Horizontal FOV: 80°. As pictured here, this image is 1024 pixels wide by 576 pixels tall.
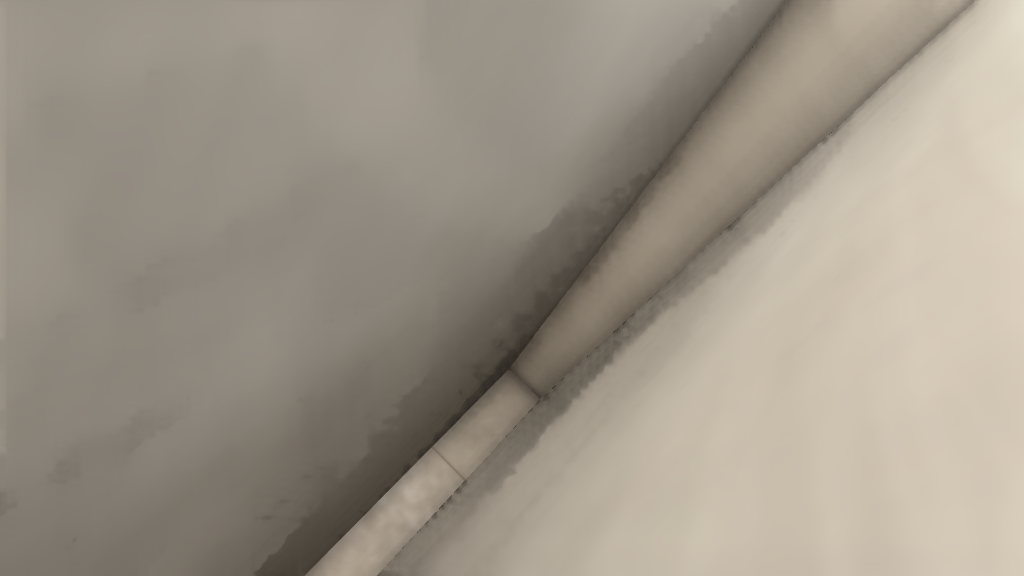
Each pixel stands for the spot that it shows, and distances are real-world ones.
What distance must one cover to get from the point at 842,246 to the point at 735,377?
0.054 m

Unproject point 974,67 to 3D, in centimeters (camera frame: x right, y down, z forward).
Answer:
(17.1, -8.1, 22.4)

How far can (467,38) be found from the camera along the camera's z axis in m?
0.134

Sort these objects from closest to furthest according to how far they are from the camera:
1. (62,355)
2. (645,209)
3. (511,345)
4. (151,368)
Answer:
(62,355) < (151,368) < (645,209) < (511,345)

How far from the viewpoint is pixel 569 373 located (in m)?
1.151

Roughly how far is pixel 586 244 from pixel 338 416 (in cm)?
41.1

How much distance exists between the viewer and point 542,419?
71.8 cm

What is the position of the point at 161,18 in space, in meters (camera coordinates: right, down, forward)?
(-0.042, -0.033, 0.073)

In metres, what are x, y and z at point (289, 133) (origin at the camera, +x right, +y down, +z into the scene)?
(-0.040, -0.028, 0.110)

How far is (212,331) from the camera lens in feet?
0.468

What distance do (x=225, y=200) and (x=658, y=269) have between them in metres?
0.742

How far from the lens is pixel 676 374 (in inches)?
9.24

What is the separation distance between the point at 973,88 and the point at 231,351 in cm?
24.1

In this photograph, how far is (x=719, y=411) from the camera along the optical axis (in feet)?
0.489

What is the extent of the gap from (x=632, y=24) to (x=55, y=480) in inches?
8.56

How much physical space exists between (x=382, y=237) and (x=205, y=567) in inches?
10.82

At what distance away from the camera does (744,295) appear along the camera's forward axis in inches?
9.75

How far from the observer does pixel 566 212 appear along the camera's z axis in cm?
41.1

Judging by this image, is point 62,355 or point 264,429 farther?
point 264,429

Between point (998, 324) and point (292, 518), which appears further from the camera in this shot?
point (292, 518)

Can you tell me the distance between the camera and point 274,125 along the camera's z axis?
0.105m

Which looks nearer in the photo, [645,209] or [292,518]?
[292,518]

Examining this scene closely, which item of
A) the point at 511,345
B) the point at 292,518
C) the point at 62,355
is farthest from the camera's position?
the point at 511,345
